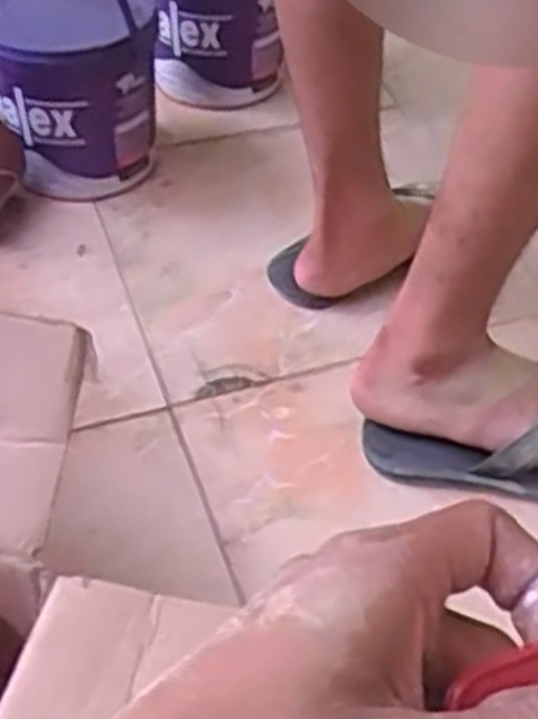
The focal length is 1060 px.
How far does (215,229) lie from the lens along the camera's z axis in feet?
3.837

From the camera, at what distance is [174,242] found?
115.1 cm

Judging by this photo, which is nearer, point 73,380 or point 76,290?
point 73,380

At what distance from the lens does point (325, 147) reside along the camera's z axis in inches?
37.03

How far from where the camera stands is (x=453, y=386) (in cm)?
88.0

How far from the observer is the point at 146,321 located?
1046 millimetres

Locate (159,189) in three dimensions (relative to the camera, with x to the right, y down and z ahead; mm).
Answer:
(-125, -195, 1206)

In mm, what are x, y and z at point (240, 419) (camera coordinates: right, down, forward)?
(-25, 53, 951)

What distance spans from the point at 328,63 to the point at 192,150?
397mm

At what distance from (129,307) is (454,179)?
39.5cm

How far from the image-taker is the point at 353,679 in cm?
23.5

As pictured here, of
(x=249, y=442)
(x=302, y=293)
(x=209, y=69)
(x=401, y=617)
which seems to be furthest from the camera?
(x=209, y=69)

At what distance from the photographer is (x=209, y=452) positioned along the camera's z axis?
36.44 inches

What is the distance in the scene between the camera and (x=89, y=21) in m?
1.068

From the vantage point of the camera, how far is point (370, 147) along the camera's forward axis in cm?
94.0

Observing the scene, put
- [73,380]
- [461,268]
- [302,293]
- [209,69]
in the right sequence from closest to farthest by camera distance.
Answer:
[73,380] → [461,268] → [302,293] → [209,69]

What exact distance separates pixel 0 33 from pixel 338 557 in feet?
3.030

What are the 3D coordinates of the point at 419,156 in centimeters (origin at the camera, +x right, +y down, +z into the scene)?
(19.6, -26.6, 136.4)

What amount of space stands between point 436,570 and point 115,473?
26.66 inches

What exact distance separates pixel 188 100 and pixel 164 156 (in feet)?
0.386

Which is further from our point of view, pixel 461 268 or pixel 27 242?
pixel 27 242

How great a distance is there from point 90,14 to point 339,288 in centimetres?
38.1

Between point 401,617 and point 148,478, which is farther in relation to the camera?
point 148,478
